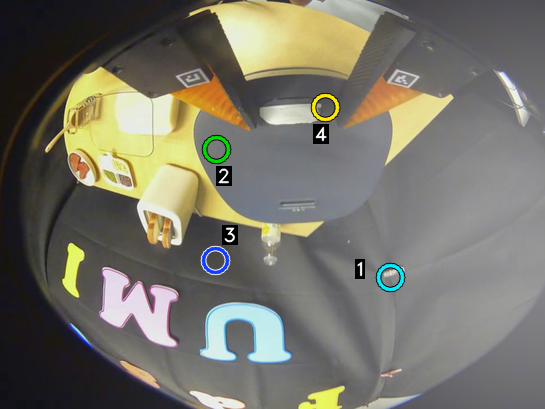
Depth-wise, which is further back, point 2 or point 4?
Point 2.

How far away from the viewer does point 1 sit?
62.9 cm.

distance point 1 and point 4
83.4 cm.

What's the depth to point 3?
60.0 cm.

